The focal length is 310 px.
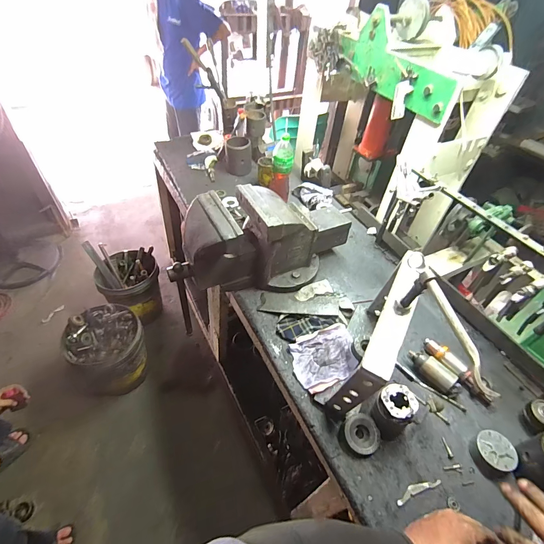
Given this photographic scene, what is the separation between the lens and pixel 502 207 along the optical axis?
112.7cm

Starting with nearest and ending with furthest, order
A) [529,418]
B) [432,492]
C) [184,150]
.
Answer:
[432,492] → [529,418] → [184,150]

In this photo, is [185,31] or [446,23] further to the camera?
[185,31]

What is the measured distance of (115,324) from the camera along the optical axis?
1.397 m

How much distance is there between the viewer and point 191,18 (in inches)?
71.13

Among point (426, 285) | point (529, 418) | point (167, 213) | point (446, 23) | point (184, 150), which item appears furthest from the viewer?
point (167, 213)

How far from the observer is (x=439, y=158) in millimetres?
1095

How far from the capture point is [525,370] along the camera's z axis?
816mm

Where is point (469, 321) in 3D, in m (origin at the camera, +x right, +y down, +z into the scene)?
(0.588, 0.147, 0.930)

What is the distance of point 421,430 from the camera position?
71.6cm

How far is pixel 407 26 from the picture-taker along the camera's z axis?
3.573ft

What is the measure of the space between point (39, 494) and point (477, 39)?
239.3 cm

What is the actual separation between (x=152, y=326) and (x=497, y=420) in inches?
59.14

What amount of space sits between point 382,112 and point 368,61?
0.221 metres

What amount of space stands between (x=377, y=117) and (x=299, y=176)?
1.299ft

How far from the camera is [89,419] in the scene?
4.911 feet

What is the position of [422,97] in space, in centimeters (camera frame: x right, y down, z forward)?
(46.5, -53.9, 96.5)

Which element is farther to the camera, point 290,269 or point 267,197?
point 290,269

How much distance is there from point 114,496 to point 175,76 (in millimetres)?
2366

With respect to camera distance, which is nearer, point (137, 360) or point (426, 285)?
point (426, 285)

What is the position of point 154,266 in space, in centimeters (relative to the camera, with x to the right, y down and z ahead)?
(-64.2, -3.1, 170.7)

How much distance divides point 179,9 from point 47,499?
8.326 ft

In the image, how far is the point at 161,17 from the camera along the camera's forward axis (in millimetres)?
1886
